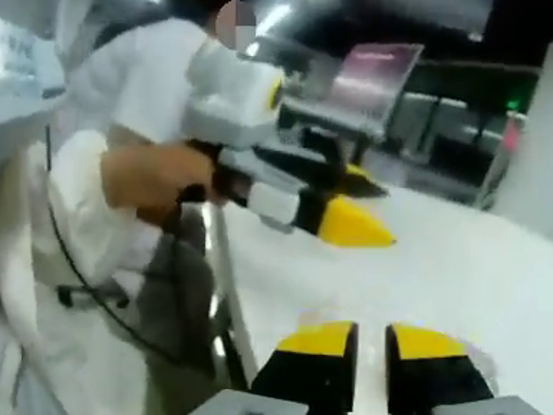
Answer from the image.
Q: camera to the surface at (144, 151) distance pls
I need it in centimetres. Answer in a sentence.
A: The depth is 24.0 cm.
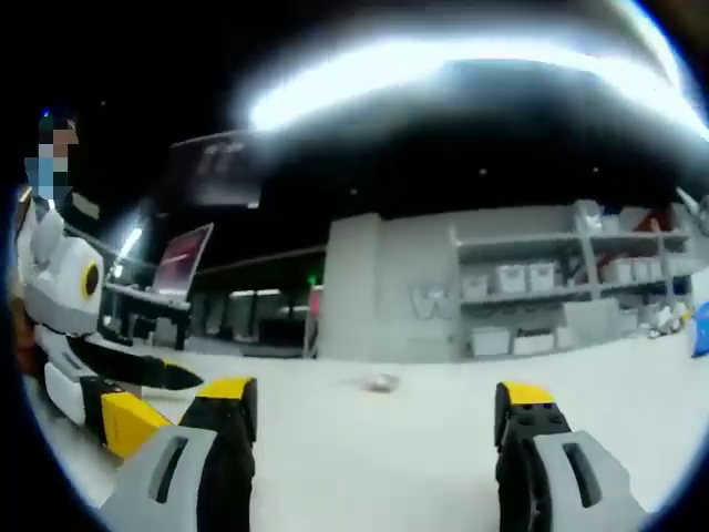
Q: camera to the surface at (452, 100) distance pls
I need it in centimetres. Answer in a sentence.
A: The depth is 147.2 cm.
